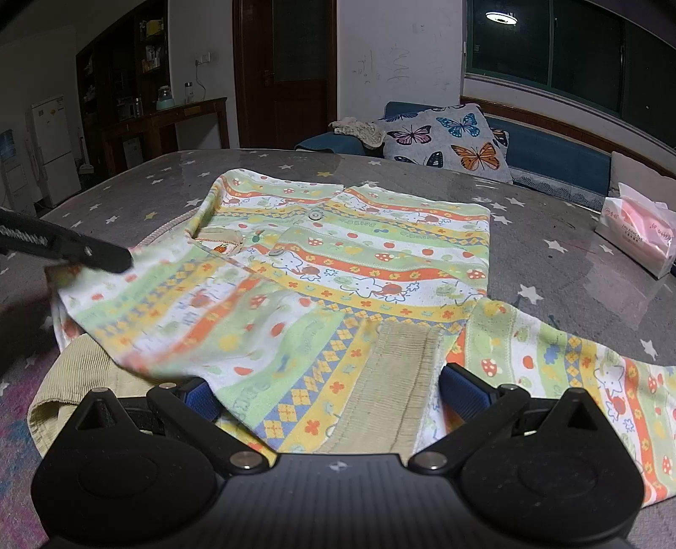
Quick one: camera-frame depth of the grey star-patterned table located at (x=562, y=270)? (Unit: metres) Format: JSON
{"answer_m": 0.243}
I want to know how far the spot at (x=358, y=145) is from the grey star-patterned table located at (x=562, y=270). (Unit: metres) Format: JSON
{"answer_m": 1.308}
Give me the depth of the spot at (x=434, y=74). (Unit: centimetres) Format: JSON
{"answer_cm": 148.4}
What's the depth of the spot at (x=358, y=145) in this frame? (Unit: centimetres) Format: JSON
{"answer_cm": 136.2}
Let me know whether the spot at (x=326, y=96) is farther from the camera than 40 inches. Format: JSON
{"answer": true}
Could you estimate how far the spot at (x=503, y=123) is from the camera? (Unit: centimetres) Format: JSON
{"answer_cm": 137.5}
